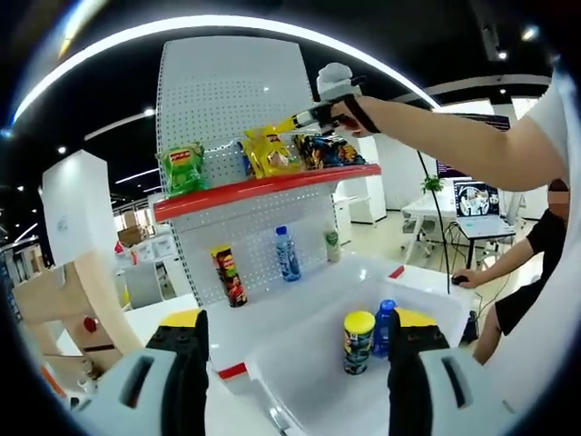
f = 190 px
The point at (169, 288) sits 2.777 metres from the camera.
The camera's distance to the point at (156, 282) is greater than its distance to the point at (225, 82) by 0.633 metres.
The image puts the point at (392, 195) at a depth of 4.701 metres.
